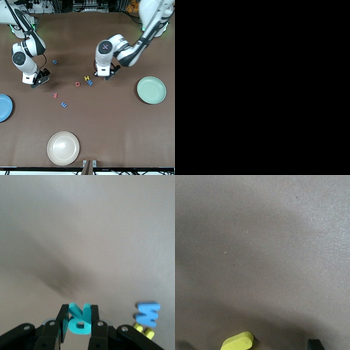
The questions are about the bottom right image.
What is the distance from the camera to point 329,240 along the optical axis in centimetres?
13.9

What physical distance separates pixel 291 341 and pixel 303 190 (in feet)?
0.309

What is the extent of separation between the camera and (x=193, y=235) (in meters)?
0.142

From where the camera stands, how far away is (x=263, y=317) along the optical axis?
5.85 inches

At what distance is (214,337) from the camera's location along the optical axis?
0.152m

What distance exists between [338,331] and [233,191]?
10.8 cm

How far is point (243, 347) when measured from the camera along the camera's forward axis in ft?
0.472

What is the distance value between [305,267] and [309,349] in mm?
49

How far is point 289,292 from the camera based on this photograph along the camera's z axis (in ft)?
0.477

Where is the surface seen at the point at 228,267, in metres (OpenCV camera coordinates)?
(-0.021, 0.003, 0.144)

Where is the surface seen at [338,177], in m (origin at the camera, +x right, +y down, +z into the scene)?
(0.043, -0.049, 0.134)

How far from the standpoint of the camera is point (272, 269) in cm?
14.3

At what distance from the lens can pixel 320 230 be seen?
0.455 ft

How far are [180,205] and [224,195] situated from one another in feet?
0.090

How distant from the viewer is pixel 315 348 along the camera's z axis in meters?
0.137

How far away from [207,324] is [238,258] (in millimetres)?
48

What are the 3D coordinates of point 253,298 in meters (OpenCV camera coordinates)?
(-0.006, 0.023, 0.147)

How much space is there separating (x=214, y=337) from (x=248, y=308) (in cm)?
3.0
